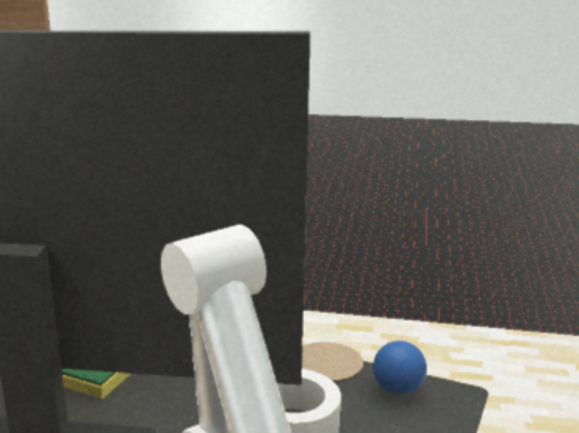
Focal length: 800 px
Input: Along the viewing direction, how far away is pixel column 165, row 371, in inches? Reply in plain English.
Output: Approximately 30.6 inches.
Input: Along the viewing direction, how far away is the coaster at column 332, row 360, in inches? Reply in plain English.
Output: Approximately 42.1 inches.
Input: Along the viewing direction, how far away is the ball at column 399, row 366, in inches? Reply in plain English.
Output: Approximately 38.3 inches.
